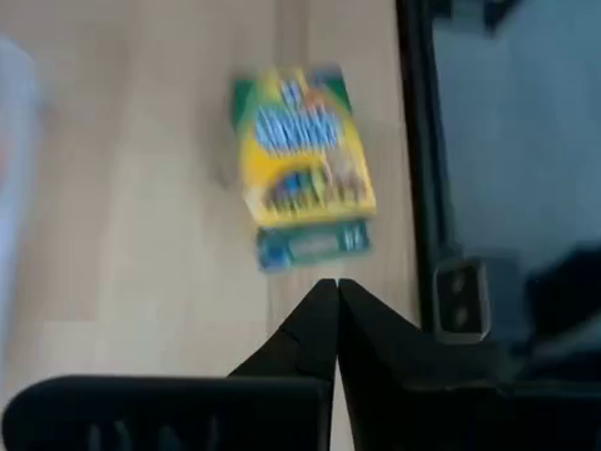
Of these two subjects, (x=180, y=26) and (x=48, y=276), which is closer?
(x=48, y=276)

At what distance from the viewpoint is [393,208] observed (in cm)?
28.8

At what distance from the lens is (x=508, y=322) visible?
0.21 metres

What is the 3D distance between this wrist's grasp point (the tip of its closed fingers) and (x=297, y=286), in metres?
0.15

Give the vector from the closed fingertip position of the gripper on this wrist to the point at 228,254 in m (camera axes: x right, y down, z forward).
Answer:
(-0.055, -0.002, 0.146)

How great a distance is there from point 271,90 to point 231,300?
13.0cm

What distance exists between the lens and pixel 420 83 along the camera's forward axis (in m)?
0.32

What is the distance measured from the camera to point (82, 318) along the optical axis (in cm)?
22.7

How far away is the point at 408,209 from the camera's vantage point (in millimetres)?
290

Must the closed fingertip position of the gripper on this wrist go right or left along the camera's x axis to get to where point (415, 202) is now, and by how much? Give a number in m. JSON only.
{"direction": "right", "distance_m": 0.073}

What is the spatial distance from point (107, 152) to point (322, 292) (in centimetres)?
22.1

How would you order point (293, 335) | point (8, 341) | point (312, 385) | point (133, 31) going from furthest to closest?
1. point (133, 31)
2. point (8, 341)
3. point (293, 335)
4. point (312, 385)

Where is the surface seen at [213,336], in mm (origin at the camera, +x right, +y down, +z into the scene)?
(-51, 65, 238)

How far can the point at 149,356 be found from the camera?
0.23 metres

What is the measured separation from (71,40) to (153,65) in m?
0.06

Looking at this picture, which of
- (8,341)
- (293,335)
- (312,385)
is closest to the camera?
(312,385)

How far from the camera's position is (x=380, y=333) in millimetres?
72

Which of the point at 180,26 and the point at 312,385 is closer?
the point at 312,385

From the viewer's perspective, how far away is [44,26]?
0.922ft

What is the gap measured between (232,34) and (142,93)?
0.09 metres

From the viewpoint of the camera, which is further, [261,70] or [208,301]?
[261,70]

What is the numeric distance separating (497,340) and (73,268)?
0.24 meters

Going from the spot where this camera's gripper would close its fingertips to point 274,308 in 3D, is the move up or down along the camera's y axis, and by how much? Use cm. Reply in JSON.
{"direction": "down", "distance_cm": 3.1}

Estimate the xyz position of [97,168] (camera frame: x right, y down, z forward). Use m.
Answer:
(-0.129, -0.036, 0.256)

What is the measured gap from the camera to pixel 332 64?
0.32 metres

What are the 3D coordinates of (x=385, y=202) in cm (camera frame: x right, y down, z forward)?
(6.0, -1.6, 28.9)

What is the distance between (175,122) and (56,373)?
0.556 ft
